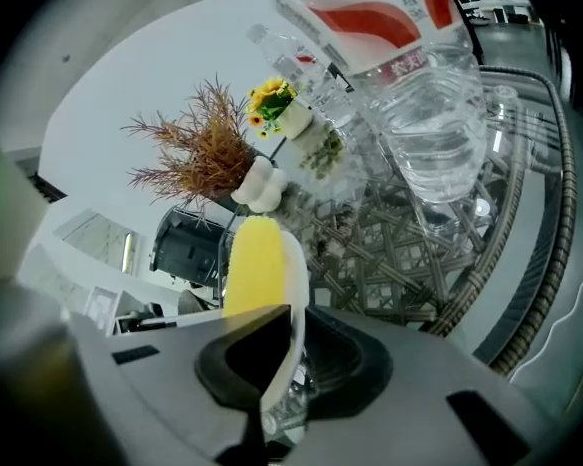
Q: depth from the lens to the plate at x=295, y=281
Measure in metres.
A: I'd say 0.113 metres.
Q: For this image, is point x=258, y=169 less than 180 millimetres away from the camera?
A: no
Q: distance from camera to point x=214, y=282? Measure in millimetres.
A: Close to 1420 millimetres.
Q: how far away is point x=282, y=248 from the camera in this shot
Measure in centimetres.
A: Around 12.4 centimetres.
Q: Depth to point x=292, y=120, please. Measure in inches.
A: It's roughly 14.3 inches from the lens.
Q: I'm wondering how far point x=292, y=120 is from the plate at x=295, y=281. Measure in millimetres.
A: I'd say 432 millimetres.
